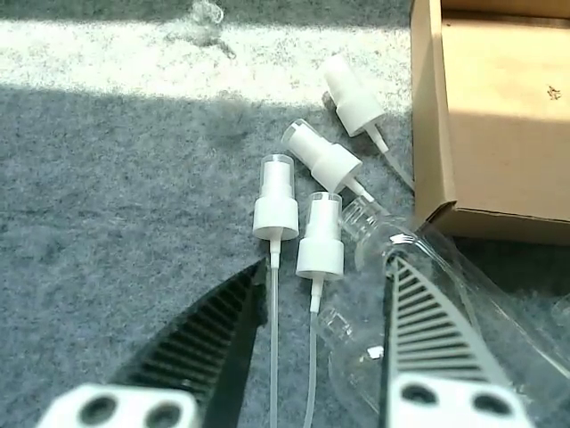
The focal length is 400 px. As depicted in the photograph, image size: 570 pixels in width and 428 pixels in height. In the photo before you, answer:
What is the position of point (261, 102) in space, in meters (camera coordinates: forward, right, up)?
(0.236, -0.013, 0.065)

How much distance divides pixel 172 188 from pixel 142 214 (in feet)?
0.07

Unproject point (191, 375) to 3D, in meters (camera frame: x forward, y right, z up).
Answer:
(0.088, -0.020, -0.035)

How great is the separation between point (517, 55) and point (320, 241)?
0.552ft

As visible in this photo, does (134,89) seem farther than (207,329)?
Yes

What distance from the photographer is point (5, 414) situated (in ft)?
0.61

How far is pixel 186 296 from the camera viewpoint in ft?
0.66

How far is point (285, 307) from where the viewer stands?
0.653 ft

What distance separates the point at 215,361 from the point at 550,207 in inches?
7.76

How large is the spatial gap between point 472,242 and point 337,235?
72 mm

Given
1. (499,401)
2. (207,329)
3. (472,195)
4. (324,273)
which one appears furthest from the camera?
(472,195)

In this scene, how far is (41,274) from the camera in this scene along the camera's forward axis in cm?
20.8

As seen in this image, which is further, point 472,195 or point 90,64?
point 90,64

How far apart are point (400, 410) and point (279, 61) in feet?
0.71

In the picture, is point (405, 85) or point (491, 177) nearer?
point (491, 177)

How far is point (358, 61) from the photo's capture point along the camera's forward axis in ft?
0.80

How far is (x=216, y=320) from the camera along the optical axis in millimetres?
108

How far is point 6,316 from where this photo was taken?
0.660 feet

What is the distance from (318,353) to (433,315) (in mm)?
101

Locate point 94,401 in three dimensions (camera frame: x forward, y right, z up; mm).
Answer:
(76, -36, -35)

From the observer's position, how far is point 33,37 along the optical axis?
256 mm

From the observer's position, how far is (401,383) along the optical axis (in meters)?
0.08

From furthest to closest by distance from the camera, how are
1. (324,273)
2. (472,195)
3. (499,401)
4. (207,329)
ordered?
(472,195) → (324,273) → (207,329) → (499,401)
